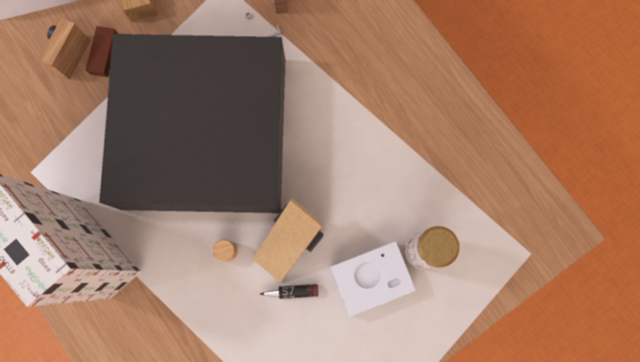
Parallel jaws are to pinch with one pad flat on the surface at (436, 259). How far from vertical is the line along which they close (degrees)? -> 1
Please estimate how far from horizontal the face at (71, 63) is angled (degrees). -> 90
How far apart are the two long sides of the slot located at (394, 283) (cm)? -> 1
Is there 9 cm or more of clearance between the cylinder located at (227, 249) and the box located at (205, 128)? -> no
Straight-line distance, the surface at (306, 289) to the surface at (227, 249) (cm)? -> 13
